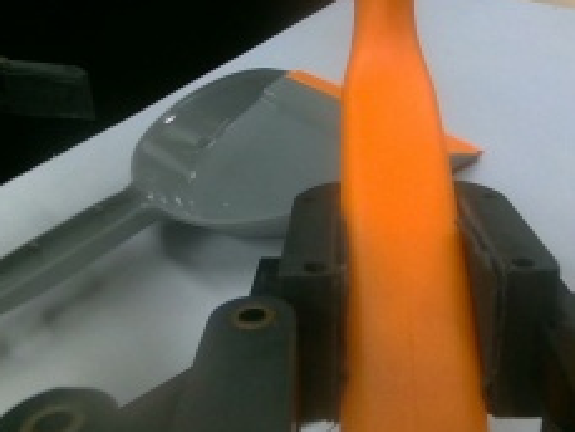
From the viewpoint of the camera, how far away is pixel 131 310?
276 millimetres

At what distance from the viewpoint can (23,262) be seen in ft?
0.878

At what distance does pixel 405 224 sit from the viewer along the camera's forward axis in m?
0.087

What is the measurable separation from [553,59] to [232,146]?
20.8 cm

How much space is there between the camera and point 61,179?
0.399 meters

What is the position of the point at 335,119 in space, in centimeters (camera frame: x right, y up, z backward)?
(3.0, 6.0, -33.4)

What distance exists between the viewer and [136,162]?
11.99 inches

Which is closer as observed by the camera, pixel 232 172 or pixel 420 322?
pixel 420 322

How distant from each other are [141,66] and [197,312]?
2.154ft

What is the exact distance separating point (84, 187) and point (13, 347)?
0.129 metres

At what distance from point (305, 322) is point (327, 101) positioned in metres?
0.290

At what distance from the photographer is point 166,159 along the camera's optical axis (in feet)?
1.060

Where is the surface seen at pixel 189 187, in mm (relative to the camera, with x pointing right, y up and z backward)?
(-55, 17, -319)

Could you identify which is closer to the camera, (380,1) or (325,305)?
(325,305)

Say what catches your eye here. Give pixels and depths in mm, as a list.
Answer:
- handle (392, 207): 88 mm

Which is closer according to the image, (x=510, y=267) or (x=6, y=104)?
(x=510, y=267)

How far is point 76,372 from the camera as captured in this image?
0.257 metres

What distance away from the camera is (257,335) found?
68 mm
